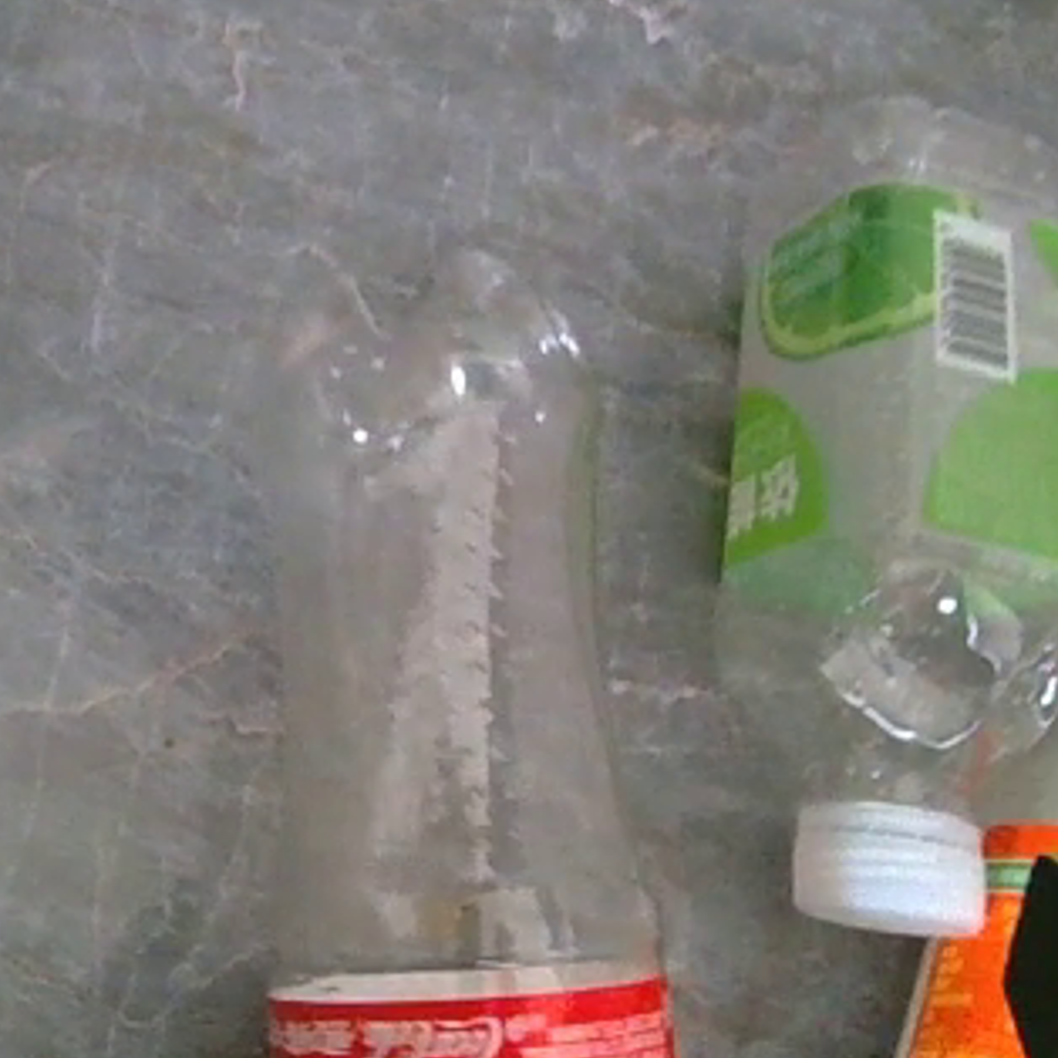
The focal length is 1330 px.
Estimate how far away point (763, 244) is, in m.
0.291
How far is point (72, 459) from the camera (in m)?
0.250
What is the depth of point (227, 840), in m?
0.236
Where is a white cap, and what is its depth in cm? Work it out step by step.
Location: (891, 870)
Edges: (793, 869), (982, 869)
Span in pixels = 982 - 793 = 189 px
Real span: about 3.2 cm
Distance = focal length * real span / span in pixels = 1330 * 3.2 / 189 = 22.5 cm
